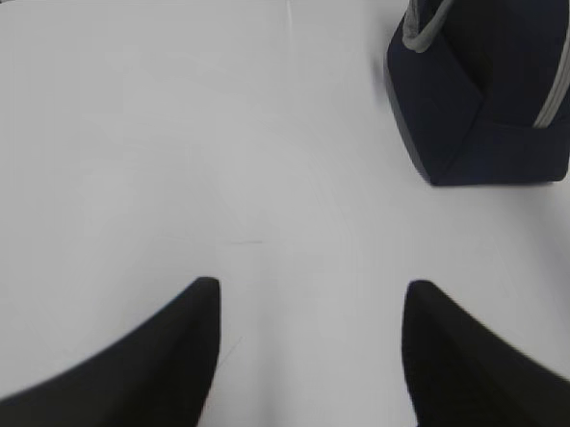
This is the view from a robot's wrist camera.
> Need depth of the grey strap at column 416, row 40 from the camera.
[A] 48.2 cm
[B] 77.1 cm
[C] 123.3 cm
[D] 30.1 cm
A
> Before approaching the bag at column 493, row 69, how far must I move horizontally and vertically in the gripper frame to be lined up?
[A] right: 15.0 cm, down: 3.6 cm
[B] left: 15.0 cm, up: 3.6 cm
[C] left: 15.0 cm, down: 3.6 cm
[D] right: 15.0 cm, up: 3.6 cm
D
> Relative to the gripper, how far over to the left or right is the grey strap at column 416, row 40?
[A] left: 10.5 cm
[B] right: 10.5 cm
B
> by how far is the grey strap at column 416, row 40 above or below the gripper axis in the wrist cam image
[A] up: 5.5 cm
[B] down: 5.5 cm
A
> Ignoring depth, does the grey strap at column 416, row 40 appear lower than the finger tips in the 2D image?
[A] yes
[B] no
B
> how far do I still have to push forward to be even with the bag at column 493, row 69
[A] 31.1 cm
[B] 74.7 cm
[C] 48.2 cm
A
